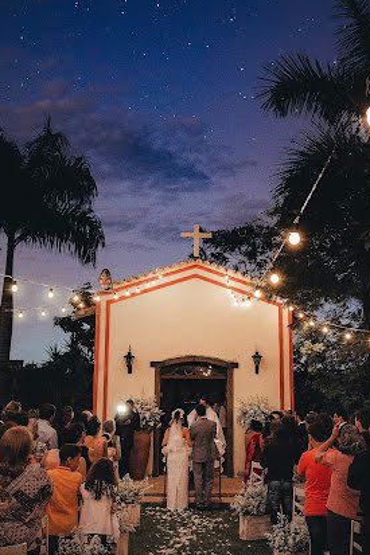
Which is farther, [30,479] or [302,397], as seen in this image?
[302,397]

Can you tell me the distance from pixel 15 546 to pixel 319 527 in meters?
3.78

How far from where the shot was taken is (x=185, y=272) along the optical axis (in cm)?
1849

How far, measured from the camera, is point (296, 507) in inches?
364

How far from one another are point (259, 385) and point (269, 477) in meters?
8.10

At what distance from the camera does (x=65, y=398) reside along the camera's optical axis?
2308 cm

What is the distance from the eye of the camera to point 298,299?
52.9 feet

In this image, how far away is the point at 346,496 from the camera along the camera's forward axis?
6557 millimetres

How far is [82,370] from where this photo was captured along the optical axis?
24.4 metres

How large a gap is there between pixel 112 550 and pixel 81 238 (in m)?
14.3

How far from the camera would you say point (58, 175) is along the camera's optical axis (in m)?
21.2

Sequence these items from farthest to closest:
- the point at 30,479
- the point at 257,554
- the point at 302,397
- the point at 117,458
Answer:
the point at 302,397 > the point at 117,458 > the point at 257,554 > the point at 30,479

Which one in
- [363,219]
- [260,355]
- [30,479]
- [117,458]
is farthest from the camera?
[260,355]

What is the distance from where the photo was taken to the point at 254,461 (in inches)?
474

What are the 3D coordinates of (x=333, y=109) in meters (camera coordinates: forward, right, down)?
(14.09, 3.09, -3.51)

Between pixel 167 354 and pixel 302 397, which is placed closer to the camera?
pixel 167 354

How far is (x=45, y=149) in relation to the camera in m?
21.3

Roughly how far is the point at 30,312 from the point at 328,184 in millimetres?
8897

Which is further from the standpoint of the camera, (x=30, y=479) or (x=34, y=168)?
(x=34, y=168)

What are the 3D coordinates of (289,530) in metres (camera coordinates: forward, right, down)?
(7.93, 1.19, 2.86)

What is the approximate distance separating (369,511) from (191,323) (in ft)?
40.7

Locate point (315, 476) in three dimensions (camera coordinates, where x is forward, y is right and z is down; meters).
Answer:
(7.25, 1.36, 2.07)

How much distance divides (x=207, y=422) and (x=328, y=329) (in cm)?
468
